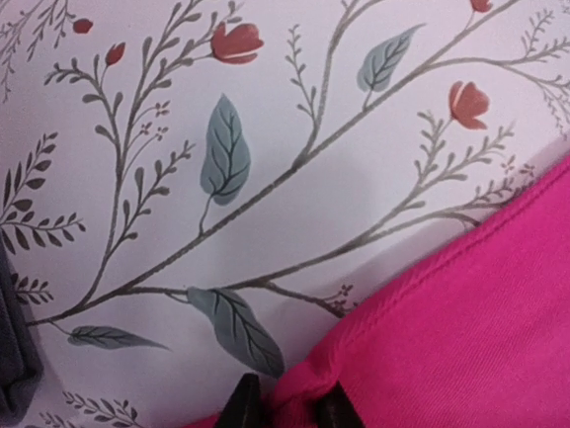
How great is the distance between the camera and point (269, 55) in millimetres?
93

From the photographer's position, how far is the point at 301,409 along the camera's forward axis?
78 millimetres

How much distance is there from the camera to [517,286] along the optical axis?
0.288 ft

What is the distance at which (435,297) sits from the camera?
0.293 ft

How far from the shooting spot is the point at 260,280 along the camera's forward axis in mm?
95

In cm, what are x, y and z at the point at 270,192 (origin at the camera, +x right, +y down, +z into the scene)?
(-0.4, -0.6, 9.4)

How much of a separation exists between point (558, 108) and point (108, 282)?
0.165 meters

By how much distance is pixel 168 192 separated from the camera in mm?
96

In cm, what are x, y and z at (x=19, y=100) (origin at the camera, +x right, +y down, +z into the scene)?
(-10.5, -4.5, 9.9)

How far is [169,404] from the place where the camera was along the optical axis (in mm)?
99

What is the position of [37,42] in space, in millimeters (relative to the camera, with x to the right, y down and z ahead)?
(-100, -69, 98)

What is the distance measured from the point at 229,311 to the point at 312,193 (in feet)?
0.139

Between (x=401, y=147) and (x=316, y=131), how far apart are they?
2.5 centimetres

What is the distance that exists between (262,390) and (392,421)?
0.044 metres

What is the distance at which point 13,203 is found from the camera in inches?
3.95

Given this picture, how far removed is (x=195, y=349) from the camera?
97 mm

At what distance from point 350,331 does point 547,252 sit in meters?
0.071

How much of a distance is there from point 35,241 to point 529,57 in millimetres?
189
